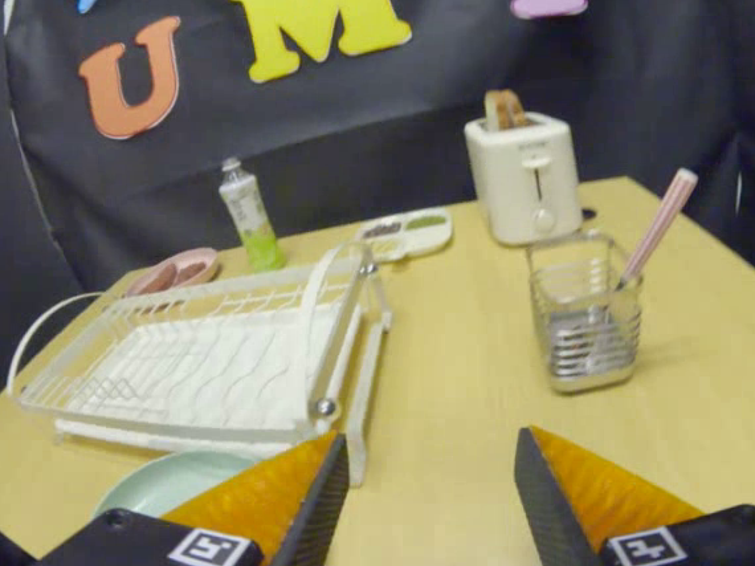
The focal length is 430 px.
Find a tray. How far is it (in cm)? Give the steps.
Position in the image: (407, 235)
Opposite edges: (372, 243), (451, 226)
Span in pixels = √((451 − 372)² + (243 − 226)²) = 81 px
Real span ≈ 13.0 cm
Distance = focal length × real span / span in pixels = 430 × 13.0 / 81 = 69.0 cm
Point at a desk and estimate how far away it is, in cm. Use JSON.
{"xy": [451, 419], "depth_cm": 30.4}
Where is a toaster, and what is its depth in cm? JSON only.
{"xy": [523, 175], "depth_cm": 52.0}
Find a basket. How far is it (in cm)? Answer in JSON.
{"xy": [586, 326], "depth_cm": 28.1}
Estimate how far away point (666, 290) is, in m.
0.403
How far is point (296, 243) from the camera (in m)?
0.819
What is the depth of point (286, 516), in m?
0.085
